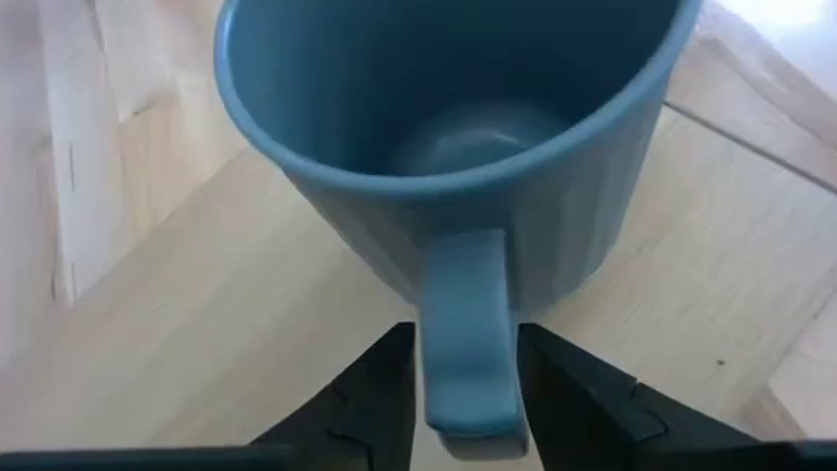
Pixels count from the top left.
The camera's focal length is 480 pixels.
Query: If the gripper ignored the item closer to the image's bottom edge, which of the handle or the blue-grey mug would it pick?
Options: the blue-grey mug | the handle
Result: the blue-grey mug
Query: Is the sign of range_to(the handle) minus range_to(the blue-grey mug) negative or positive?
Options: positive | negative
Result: negative
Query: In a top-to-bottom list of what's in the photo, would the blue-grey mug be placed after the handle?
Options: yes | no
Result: no
